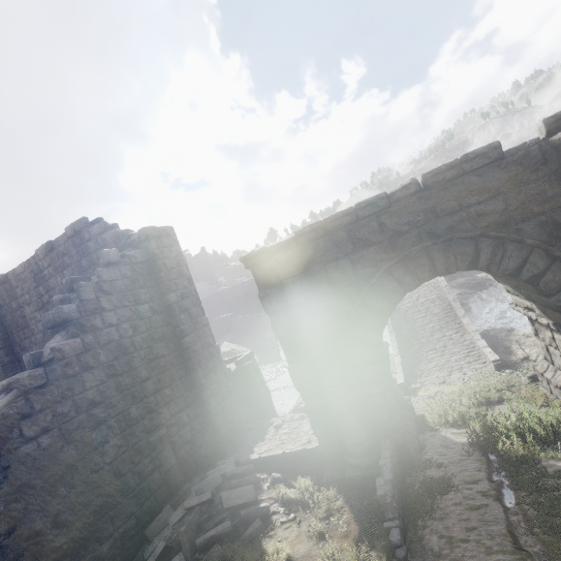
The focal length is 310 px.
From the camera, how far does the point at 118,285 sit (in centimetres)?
867

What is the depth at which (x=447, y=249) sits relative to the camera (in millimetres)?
6009

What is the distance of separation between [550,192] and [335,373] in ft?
17.3

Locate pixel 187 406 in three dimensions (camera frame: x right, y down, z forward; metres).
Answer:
(-2.74, 3.74, 9.24)

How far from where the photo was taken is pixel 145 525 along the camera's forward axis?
7.00 meters

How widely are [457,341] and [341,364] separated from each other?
11.6m

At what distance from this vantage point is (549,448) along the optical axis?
5484 millimetres

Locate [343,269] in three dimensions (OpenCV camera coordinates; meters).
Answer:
(1.37, -0.22, 6.69)

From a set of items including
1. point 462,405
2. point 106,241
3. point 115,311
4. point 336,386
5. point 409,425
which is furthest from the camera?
point 106,241

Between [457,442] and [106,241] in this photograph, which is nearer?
[457,442]

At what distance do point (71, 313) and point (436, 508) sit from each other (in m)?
8.26

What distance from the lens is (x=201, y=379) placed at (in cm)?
966

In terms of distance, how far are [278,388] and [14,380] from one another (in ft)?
68.2

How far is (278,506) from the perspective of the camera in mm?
6704

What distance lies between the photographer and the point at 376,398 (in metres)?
6.78

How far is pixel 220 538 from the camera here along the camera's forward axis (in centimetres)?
606

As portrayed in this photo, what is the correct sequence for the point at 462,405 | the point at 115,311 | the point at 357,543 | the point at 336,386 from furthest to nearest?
1. the point at 462,405
2. the point at 115,311
3. the point at 336,386
4. the point at 357,543

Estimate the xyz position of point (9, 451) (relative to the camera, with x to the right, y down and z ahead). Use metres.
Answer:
(-4.81, 3.06, 5.63)

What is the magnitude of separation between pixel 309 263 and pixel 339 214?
4.03 ft

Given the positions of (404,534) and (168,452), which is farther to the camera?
(168,452)

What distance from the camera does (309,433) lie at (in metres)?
8.47

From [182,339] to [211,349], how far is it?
1.19 meters

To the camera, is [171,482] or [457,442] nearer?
[457,442]
